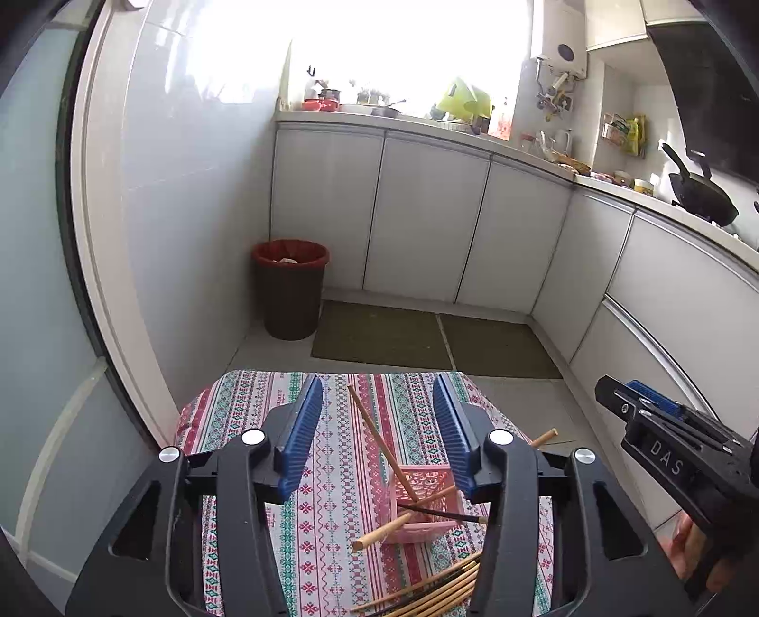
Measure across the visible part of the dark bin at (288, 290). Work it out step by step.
True size: about 37.1 cm
Edge pixels: (291, 239), (291, 340)
Size in the image = 340 - 239 = 101 px
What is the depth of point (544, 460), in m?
0.068
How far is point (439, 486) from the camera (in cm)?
30.1
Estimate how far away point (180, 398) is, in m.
0.542
